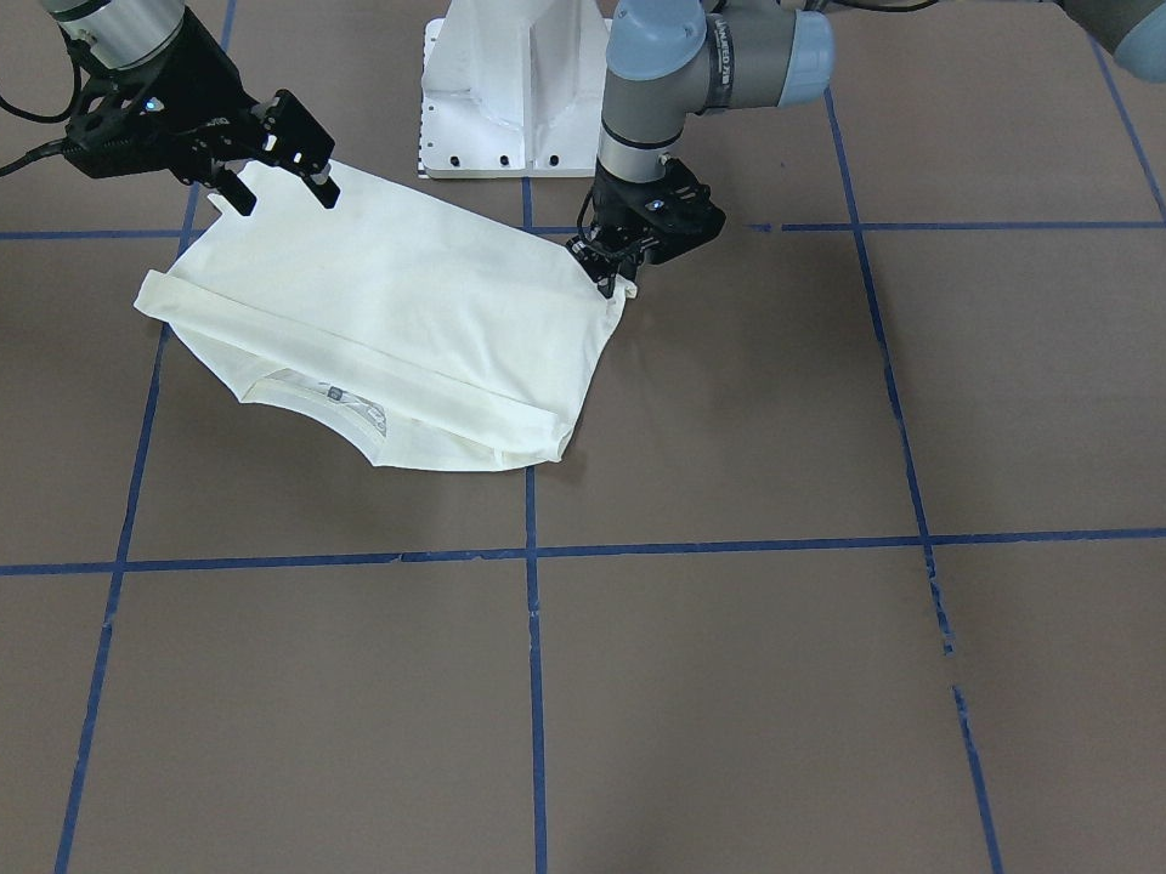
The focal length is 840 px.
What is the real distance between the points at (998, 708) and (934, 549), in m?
0.159
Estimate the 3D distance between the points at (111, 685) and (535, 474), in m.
0.436
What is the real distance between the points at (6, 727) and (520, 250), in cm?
68.0
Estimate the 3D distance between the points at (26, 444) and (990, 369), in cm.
103.6
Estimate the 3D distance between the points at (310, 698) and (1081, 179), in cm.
109.6
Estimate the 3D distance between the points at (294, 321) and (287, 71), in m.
0.389
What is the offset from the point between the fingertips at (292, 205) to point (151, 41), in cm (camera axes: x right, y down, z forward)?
-3.5, -6.3, -16.8
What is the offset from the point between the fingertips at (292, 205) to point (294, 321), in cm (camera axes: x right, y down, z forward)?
-6.4, 7.4, 18.7
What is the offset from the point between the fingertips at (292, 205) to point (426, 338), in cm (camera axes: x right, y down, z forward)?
8.1, 9.2, 19.0
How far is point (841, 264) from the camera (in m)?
1.007
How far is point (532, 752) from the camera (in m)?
0.755
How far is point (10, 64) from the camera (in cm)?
107.0
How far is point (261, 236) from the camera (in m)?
0.953
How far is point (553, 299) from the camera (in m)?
0.924
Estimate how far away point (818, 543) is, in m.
0.851
